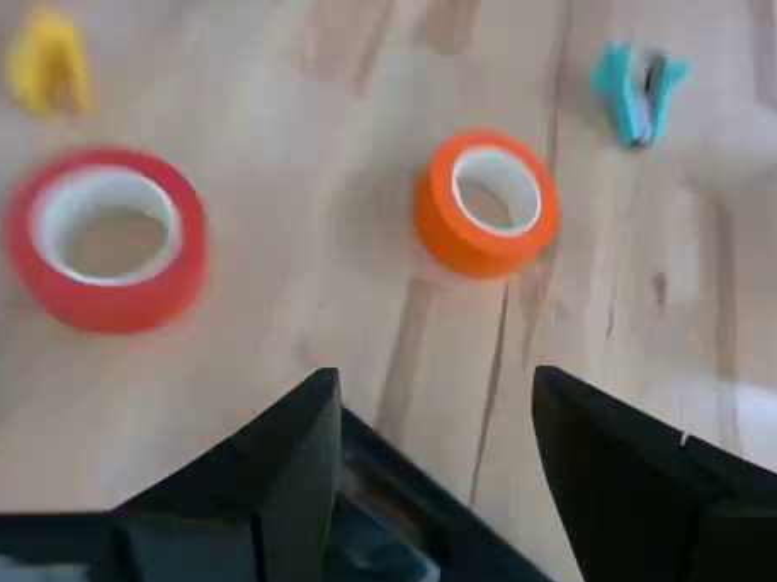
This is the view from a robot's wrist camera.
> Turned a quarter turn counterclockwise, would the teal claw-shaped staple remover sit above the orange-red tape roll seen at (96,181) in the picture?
yes
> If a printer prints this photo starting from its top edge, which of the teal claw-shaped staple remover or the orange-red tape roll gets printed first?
the teal claw-shaped staple remover
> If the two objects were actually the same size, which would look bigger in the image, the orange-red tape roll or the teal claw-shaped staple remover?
the orange-red tape roll
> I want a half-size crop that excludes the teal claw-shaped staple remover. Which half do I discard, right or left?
right
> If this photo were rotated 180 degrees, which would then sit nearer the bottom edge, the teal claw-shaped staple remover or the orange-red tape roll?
the teal claw-shaped staple remover
